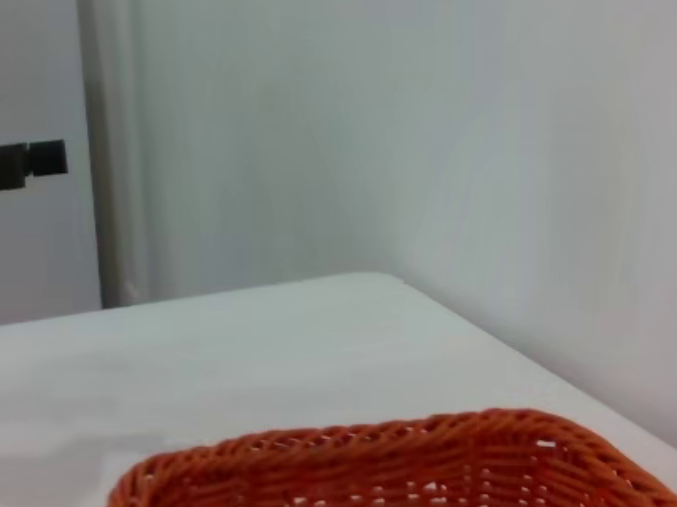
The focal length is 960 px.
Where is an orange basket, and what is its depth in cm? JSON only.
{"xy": [512, 474], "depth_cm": 39.5}
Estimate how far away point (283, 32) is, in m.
1.023
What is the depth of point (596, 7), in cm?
57.4
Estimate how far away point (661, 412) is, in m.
0.564
